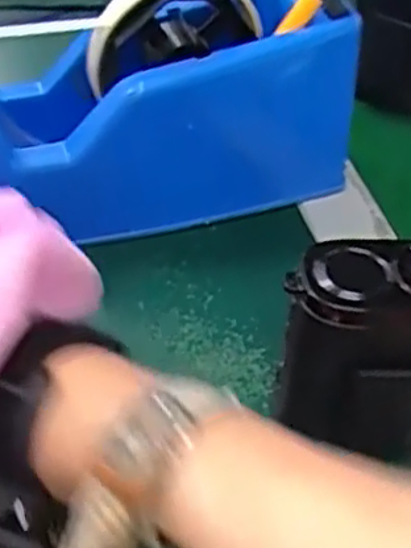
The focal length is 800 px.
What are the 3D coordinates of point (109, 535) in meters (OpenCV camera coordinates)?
(-0.026, 0.070, 0.207)

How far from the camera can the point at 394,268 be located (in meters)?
0.28

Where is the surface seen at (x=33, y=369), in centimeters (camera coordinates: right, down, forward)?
(-5.0, 2.8, 22.9)

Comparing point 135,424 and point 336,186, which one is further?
point 336,186

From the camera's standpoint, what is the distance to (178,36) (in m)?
0.40

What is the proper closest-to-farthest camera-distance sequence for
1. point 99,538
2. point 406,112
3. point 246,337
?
point 99,538, point 246,337, point 406,112

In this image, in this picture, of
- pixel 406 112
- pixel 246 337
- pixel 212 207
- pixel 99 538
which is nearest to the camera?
pixel 99 538

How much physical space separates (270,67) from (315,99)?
36 millimetres

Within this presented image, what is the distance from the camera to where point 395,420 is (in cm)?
29.3

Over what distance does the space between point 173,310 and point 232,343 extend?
0.105ft

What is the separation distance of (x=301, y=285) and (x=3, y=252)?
0.330ft

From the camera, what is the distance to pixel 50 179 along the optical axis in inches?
14.66

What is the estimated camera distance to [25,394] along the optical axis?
22.7 cm

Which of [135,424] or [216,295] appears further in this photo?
[216,295]

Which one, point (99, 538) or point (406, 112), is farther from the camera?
point (406, 112)

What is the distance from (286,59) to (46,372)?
0.21m

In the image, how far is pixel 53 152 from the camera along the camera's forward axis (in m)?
0.37

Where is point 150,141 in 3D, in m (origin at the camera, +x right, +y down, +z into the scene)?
(-0.025, -0.060, 0.372)

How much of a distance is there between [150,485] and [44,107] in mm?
259

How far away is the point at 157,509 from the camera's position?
0.20m

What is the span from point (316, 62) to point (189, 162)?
0.253 feet

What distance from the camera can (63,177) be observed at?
0.37 meters

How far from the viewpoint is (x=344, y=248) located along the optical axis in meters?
0.28
